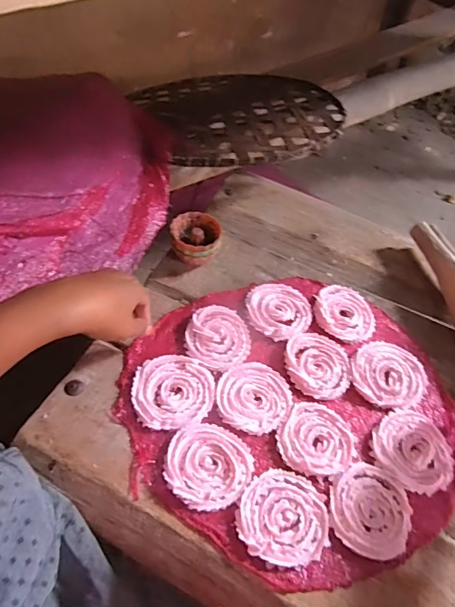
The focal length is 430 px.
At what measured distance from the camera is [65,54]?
97.2 cm

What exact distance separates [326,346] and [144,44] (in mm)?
888

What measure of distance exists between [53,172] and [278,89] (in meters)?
0.494

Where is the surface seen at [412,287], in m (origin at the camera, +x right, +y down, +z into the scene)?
(0.248, -0.022, 0.573)

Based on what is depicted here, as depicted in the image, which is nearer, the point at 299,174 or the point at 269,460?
the point at 269,460

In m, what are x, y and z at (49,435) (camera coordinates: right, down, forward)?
(-0.166, 0.123, 0.407)

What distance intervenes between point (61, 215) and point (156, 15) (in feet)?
2.492

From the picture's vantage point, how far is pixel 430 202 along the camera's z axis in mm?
1192

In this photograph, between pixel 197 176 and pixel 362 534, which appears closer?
pixel 362 534

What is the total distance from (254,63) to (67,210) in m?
0.981

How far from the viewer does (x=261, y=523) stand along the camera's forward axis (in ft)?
1.230

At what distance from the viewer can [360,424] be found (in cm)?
44.7

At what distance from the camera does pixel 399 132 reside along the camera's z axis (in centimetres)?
139.8

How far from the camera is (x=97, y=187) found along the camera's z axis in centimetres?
50.0

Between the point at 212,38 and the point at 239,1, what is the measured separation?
0.103 metres

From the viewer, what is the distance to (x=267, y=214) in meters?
0.624

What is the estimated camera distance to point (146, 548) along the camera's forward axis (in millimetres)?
378

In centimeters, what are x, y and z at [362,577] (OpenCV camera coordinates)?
(11.5, 23.3, 36.4)

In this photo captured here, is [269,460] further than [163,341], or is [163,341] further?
[163,341]

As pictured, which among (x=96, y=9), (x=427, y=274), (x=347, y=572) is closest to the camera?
(x=347, y=572)

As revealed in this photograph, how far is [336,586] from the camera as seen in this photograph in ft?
1.170

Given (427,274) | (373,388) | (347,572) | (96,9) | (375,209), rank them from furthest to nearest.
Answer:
(375,209) > (96,9) > (427,274) > (373,388) > (347,572)

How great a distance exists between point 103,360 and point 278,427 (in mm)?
195
